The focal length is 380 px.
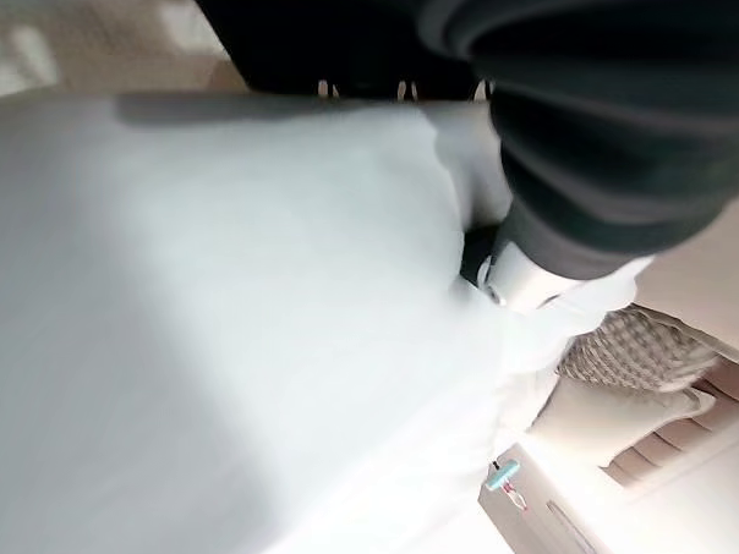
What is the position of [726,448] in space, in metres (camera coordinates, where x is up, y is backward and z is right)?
(-0.465, -0.993, 0.966)

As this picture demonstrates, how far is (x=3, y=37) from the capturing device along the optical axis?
28.74 inches

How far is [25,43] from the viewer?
75.4 centimetres

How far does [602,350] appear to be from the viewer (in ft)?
2.812

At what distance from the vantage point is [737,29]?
0.314ft

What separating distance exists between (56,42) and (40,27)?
0.032m

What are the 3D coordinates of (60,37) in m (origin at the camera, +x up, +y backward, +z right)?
(0.471, -0.778, -0.606)

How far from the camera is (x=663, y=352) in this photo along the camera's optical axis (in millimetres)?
811

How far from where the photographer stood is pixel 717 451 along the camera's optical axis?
1.011 metres

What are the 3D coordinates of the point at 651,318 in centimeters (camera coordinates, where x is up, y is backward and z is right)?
(-8.9, -79.8, 59.8)

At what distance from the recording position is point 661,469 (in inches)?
46.19

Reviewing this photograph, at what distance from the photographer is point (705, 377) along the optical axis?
93.5cm

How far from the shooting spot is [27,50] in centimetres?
76.0
